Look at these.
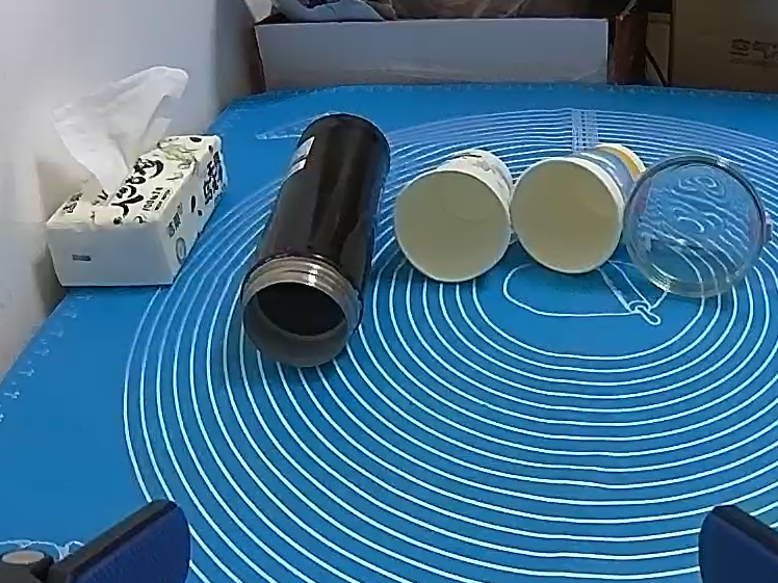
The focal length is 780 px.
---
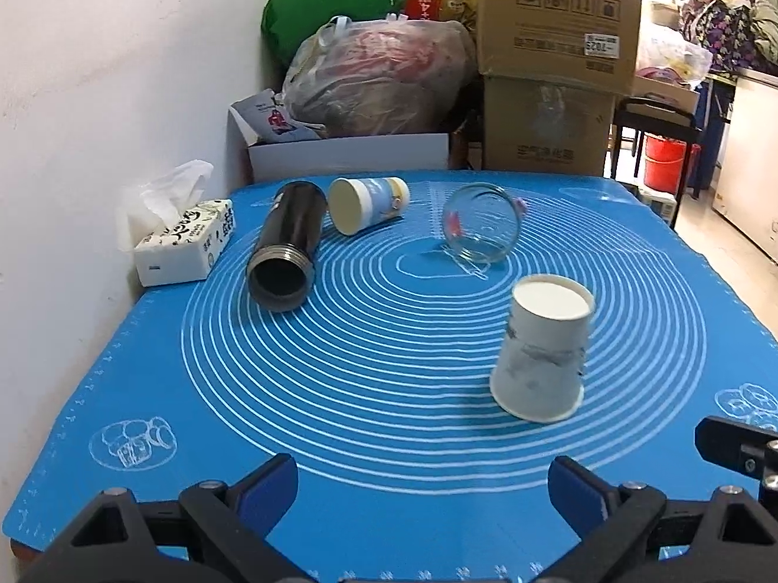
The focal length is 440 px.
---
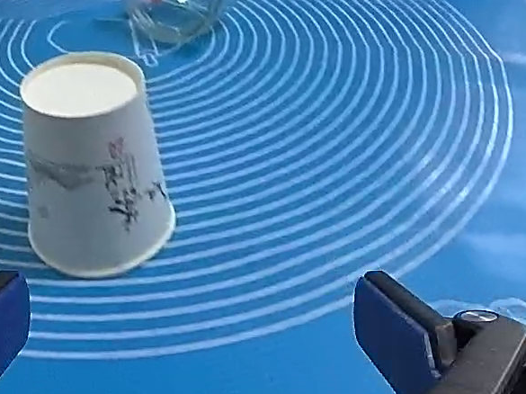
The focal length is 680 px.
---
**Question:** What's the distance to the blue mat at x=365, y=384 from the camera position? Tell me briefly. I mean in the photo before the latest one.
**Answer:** I'd estimate 32.2 centimetres.

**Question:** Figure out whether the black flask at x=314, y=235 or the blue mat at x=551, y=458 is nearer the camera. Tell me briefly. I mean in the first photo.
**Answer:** The blue mat is nearer.

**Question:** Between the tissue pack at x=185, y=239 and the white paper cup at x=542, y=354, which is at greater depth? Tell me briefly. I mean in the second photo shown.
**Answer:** Farther: the tissue pack

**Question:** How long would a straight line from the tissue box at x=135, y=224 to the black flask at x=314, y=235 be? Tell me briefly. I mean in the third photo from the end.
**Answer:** Looks like 13.8 centimetres.

